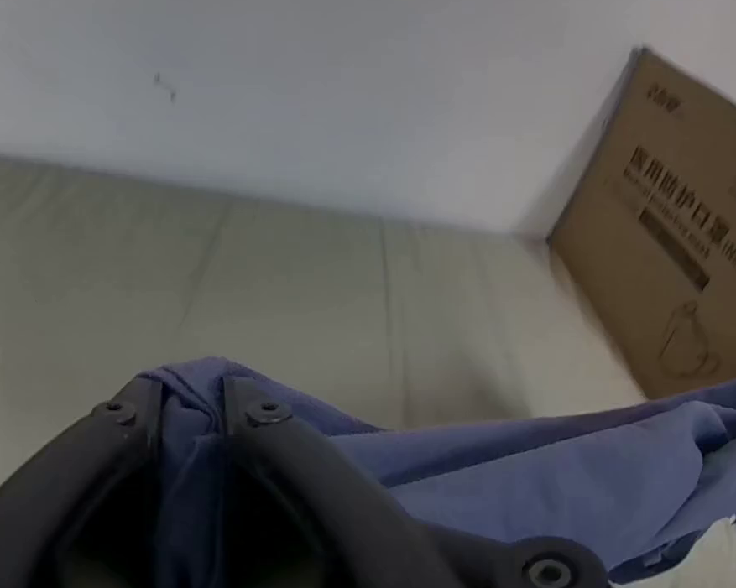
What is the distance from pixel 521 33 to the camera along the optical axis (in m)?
0.783

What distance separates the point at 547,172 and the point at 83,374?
38.62 inches

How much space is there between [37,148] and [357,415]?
703 mm

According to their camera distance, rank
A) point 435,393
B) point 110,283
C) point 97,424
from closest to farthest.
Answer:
1. point 97,424
2. point 110,283
3. point 435,393

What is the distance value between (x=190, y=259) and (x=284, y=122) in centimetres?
30.7

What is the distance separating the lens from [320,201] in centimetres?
90.2

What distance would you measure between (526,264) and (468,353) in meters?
0.368

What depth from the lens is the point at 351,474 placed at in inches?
3.21

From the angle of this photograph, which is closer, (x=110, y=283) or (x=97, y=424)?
(x=97, y=424)

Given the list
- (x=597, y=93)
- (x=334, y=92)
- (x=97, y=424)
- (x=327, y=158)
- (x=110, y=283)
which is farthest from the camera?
(x=597, y=93)

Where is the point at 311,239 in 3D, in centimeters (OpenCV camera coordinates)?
(-9.3, -9.1, 79.4)

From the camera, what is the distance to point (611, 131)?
3.169 ft

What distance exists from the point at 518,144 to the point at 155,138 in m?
0.724

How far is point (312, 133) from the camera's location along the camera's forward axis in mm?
809

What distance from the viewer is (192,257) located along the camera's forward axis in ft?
2.123

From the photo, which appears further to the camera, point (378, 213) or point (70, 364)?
point (378, 213)

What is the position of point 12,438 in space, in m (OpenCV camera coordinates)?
(-0.318, 0.162, 0.359)

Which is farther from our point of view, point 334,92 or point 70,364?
point 334,92

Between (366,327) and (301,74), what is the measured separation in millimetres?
421

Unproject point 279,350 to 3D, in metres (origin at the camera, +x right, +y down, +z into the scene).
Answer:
(-0.106, 0.071, 0.592)

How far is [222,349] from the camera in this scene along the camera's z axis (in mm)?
557

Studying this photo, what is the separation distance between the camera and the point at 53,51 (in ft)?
1.858

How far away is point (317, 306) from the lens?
0.676 m
